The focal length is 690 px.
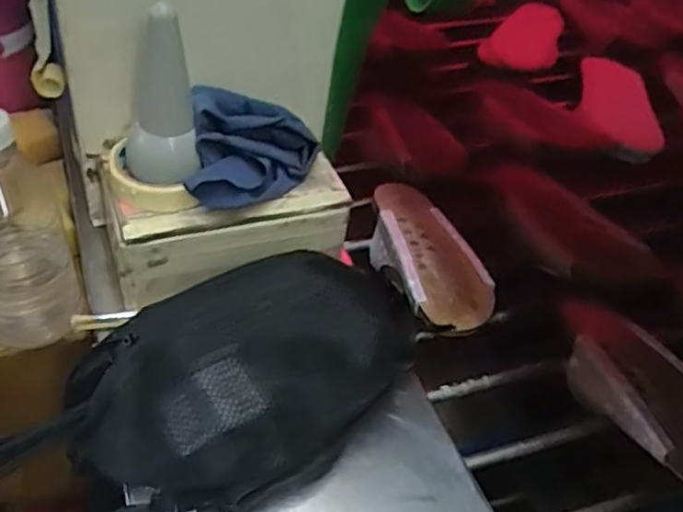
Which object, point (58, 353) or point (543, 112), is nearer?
point (58, 353)

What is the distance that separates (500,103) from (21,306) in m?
0.69

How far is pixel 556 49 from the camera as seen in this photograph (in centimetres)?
112.7

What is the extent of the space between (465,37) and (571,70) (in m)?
0.17

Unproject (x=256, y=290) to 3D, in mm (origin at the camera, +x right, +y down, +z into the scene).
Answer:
(-61, 24, 491)

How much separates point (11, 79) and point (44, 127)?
0.278 ft

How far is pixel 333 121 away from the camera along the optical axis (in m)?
0.67

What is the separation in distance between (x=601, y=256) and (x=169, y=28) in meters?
0.47

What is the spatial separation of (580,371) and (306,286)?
0.940 feet

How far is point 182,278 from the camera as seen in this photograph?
0.55 meters

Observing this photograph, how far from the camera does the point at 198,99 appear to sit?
54.3 centimetres

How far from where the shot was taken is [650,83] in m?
1.08

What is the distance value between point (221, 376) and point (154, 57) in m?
0.26

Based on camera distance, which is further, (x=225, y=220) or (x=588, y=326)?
(x=588, y=326)

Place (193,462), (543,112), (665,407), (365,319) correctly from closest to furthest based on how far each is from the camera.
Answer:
(193,462)
(365,319)
(665,407)
(543,112)

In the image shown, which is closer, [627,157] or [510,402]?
[510,402]

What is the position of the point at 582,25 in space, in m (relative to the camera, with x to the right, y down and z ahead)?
(0.382, -0.370, 1.155)

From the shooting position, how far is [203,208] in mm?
539

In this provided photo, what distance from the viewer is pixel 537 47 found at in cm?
111.6

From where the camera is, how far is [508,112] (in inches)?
38.45

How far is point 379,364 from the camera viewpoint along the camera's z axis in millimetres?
496

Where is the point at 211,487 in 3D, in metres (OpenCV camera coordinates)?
(-0.085, 0.152, 0.450)

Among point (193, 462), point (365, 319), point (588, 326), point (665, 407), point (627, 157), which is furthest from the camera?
point (627, 157)
